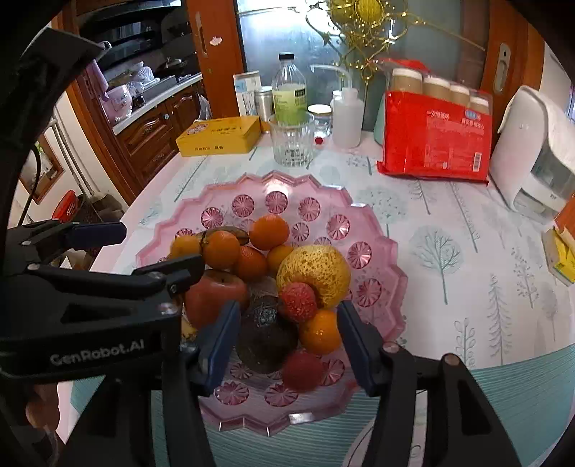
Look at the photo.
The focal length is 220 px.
### Need depth of point column 408, row 294 from the camera. I need it in centimetres.
23.8

### How far off is point column 309, row 203 from point column 128, row 302? I need it in centimetres.
23.0

### Depth of point column 128, row 302 from the viewer? I need it in centimetres.
6.5

### How far is point column 328, row 255 from where the picture was taken? I need it in centimetres.
19.3

### Check if point column 396, row 102 is closer to camera than point column 336, row 102.
Yes

### camera to point column 309, row 203 distance pls
I need it in centimetres.
26.5

### Depth of point column 419, row 96 from the viewer? I need it in centimetres.
24.9

### Please estimate how far point column 396, row 102 lies from point column 328, row 255. I need it in centimetres.
29.1

